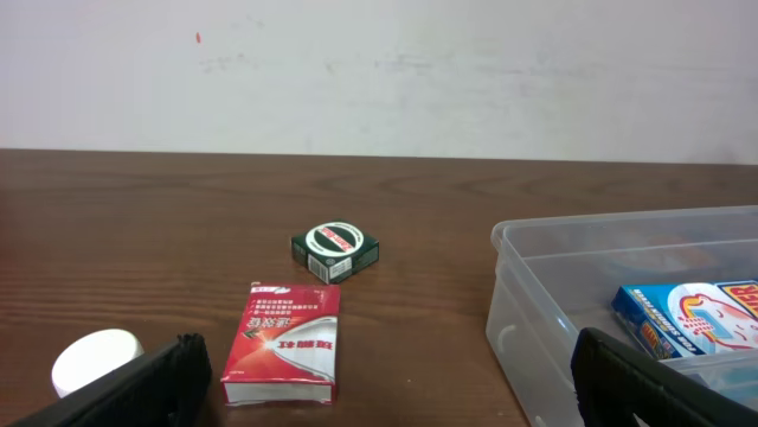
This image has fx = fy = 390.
To hold on to the part of the container @ column 570, row 256 with a single half-width crop, which side should I cut away, left or right? left
To blur out the part of the container @ column 570, row 256 for privacy, which half of the image can stay sharp, right or left? left
